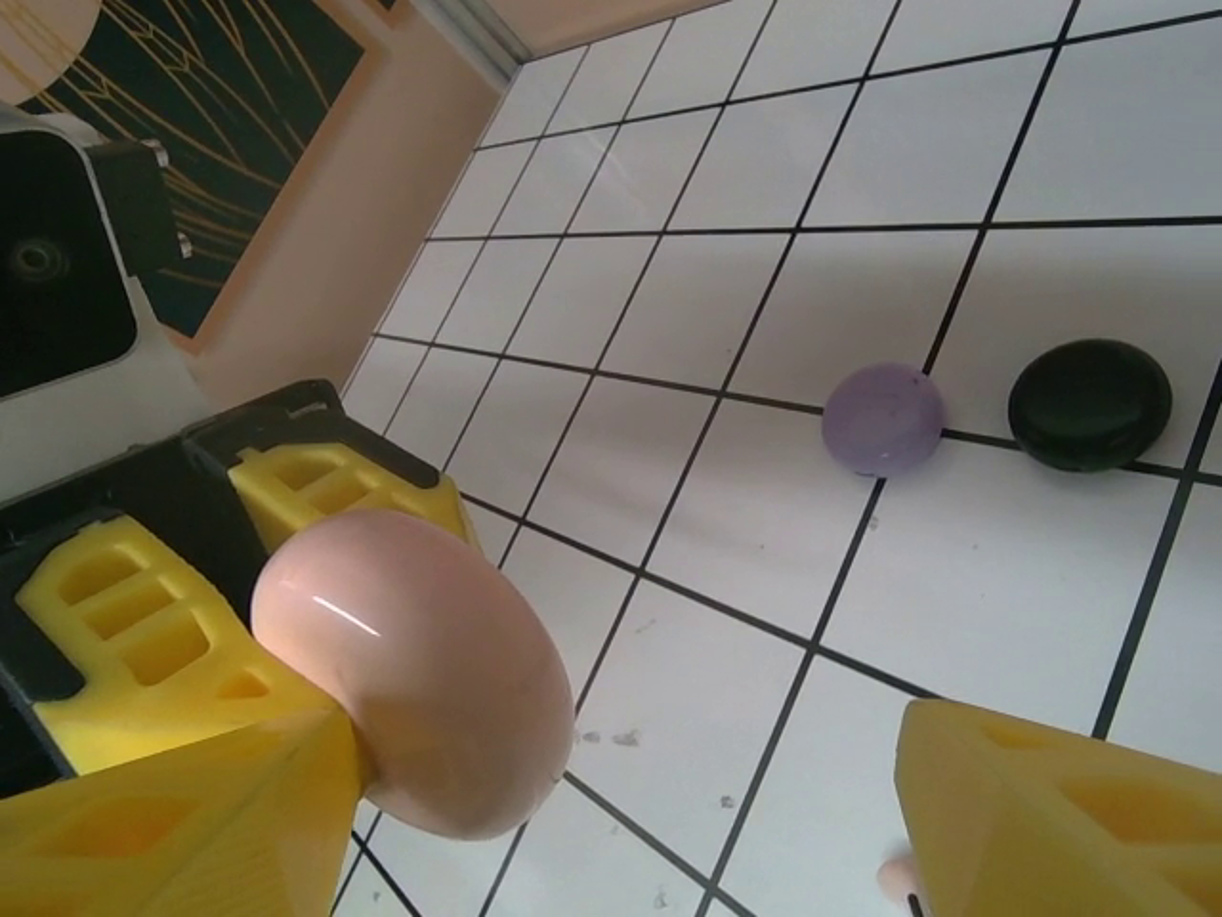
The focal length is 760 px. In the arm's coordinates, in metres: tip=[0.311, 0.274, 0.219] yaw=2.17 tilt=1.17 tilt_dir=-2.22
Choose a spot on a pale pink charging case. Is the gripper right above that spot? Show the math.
Pale pink charging case: at (411, 669)
Going straight down, the gripper lands at: (1030, 879)
Offset right in the picture ≈ -0.011 m
Offset up in the picture ≈ 0.005 m
Picture right, in the arm's axes = (cos(yaw), sin(yaw)) = (cos(2.17), sin(2.17)) = (-0.564, 0.826)
Picture up, in the arm's axes = (-sin(yaw), cos(yaw)) = (-0.826, -0.564)
Move = offset right × picture right + offset up × picture up = -0.011 × (-0.564, 0.826) + 0.005 × (-0.826, -0.564) = (0.002, -0.012) m
Goal = tip + move = (0.311, 0.274) + (0.002, -0.012) = (0.313, 0.262) m
Distance to move = √(0.002² + (-0.012)²) = 0.012 m
Lined up (within 0.02 m)? 0.012 < 0.02, so yes
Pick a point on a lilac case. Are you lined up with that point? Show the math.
Lilac case: at (884, 419)
Going straight down, the gripper lands at: (1030, 879)
Offset right in the picture ≈ 0.000 m
Offset up in the picture ≈ 0.163 m
Picture right, in the arm's axes = (cos(yaw), sin(yaw)) = (cos(2.17), sin(2.17)) = (-0.564, 0.826)
Picture up, in the arm's axes = (-sin(yaw), cos(yaw)) = (-0.826, -0.564)
Move = offset right × picture right + offset up × picture up = 0.000 × (-0.564, 0.826) + 0.163 × (-0.826, -0.564) = (-0.135, -0.092) m
Goal = tip + move = (0.311, 0.274) + (-0.135, -0.092) = (0.176, 0.182) m
Distance to move = √((-0.135)² + (-0.092)²) = 0.163 m
Lined up (within 0.02 m)? 0.163 ≥ 0.02, so no
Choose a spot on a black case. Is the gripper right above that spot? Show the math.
Black case: at (1089, 404)
Going straight down, the gripper lands at: (1030, 879)
Offset right in the picture ≈ 0.066 m
Offset up in the picture ≈ 0.137 m
Picture right, in the arm's axes = (cos(yaw), sin(yaw)) = (cos(2.17), sin(2.17)) = (-0.564, 0.826)
Picture up, in the arm's axes = (-sin(yaw), cos(yaw)) = (-0.826, -0.564)
Move = offset right × picture right + offset up × picture up = 0.066 × (-0.564, 0.826) + 0.137 × (-0.826, -0.564) = (-0.150, -0.023) m
Goal = tip + move = (0.311, 0.274) + (-0.150, -0.023) = (0.161, 0.251) m
Distance to move = √((-0.150)² + (-0.023)²) = 0.152 m
Lined up (within 0.02 m)? 0.152 ≥ 0.02, so no
